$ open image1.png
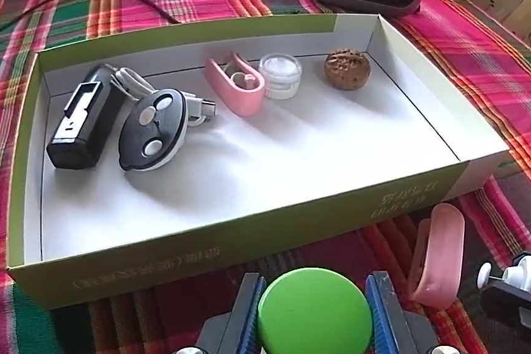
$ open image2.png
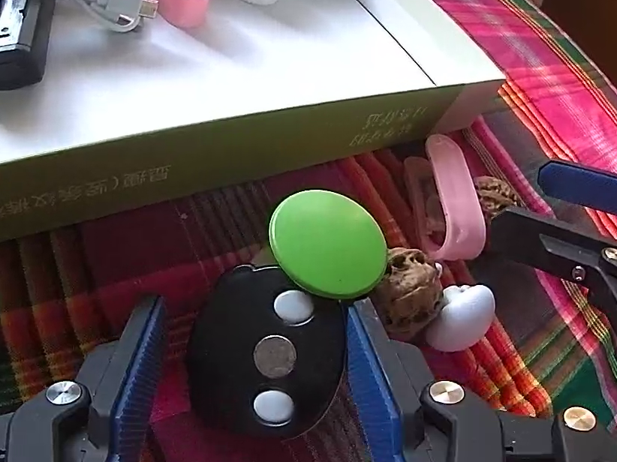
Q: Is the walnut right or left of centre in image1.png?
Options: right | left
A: right
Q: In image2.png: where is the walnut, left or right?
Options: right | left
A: right
